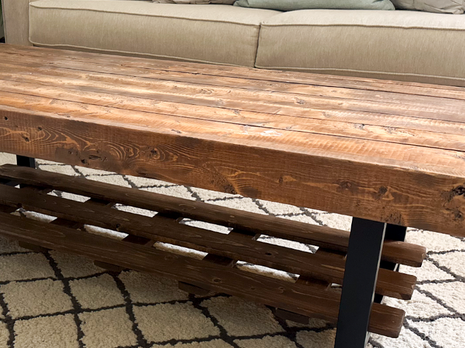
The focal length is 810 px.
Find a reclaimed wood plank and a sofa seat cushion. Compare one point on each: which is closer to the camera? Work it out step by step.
Reclaimed wood plank: pixel (157, 122), depth ~ 150.3 cm
Sofa seat cushion: pixel (148, 29), depth ~ 250.6 cm
Depths: 150.3 < 250.6
Answer: reclaimed wood plank
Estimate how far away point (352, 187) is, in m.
1.35
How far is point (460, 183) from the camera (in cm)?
129.3
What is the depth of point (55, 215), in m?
1.88
